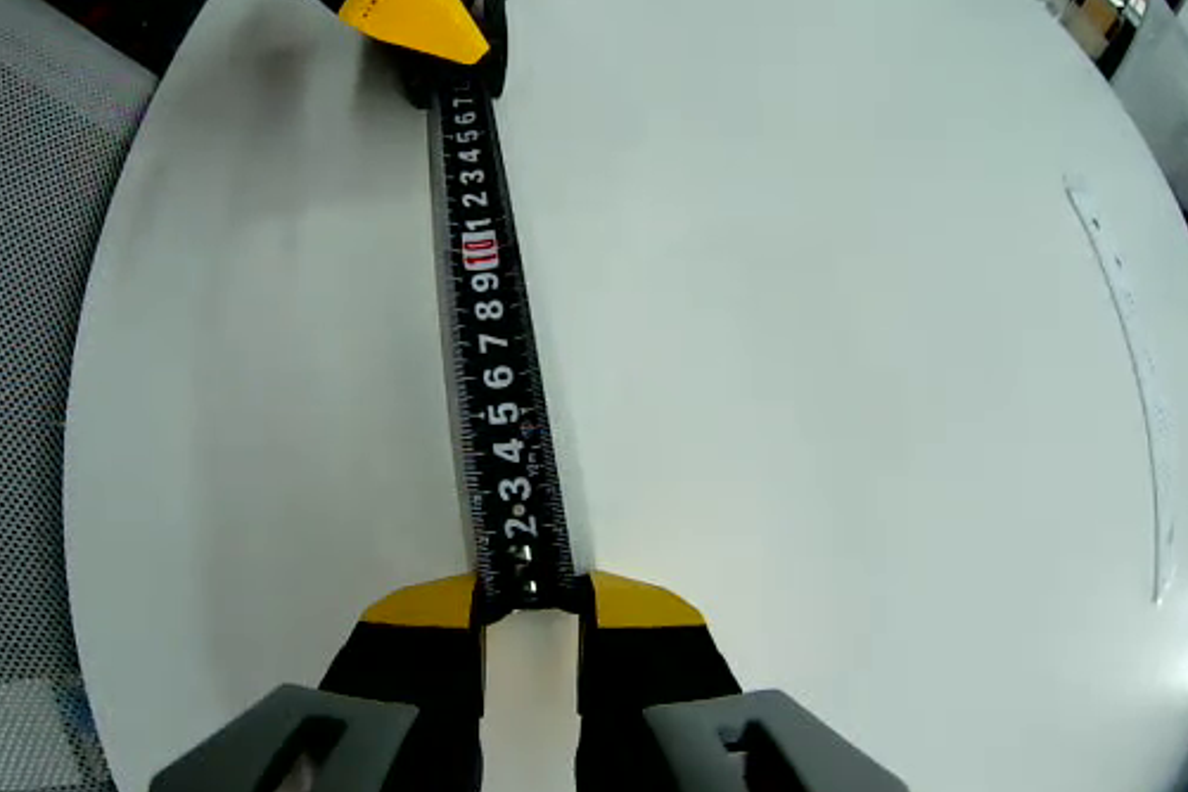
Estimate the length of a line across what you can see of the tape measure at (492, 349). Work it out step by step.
True size ≈ 2.2 cm
Endpoints: (447, 357), (531, 343)
Apparent size = √((531 − 447)² + (357 − 343)²) = 85 px
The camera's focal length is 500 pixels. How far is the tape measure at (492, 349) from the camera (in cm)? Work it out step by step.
Distance = focal length × true size ÷ apparent size = 500 × 2.2 ÷ 85 = 12.9 cm
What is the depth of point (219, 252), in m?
0.170
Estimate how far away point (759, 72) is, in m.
0.193
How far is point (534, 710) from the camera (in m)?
0.113
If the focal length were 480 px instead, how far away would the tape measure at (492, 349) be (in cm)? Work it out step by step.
Distance = focal length × true size ÷ apparent size = 480 × 2.2 ÷ 85 = 12.4 cm
